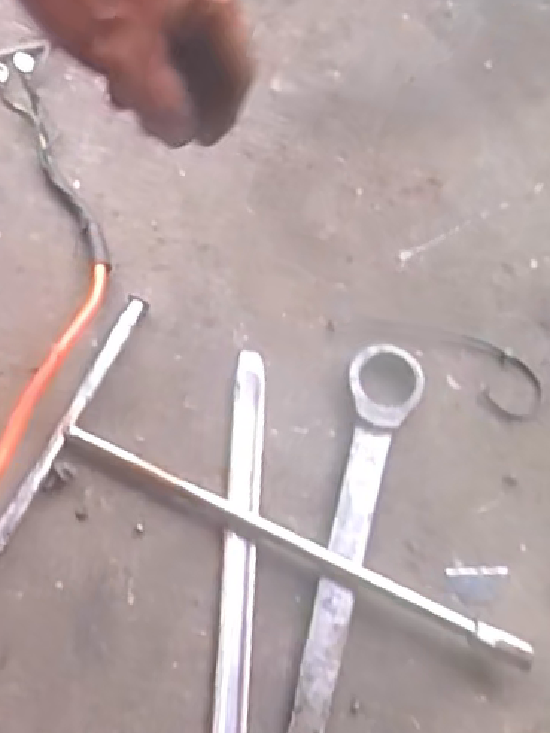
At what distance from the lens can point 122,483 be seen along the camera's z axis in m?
0.454

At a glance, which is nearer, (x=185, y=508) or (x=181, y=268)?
(x=185, y=508)

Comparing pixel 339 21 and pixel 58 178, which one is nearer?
pixel 58 178

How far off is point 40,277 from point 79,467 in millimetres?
119

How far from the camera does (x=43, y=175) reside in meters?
0.518

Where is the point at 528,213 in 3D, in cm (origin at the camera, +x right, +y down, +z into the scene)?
(16.0, -9.7, 55.1)

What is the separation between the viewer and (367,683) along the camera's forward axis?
44.2 cm

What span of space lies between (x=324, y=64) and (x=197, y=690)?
1.311 feet

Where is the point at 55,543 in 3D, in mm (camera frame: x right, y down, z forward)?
(-114, 92, 440)

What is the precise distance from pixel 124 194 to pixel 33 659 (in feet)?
0.890

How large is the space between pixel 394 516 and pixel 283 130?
0.838 ft

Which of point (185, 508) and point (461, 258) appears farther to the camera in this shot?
point (461, 258)

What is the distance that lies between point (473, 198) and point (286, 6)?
0.618 feet

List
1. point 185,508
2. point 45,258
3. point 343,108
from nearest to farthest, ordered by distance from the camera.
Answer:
point 185,508 < point 45,258 < point 343,108

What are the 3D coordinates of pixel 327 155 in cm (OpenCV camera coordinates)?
(3.3, -13.5, 54.9)

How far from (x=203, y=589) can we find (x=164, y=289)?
17.2 centimetres

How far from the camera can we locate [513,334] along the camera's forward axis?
0.517 metres

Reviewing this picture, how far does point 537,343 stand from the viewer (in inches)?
20.32

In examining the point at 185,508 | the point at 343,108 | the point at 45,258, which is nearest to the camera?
the point at 185,508

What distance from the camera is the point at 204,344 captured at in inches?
19.36

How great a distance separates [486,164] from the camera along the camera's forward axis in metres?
0.562

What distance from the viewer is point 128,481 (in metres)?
0.453

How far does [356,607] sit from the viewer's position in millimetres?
449
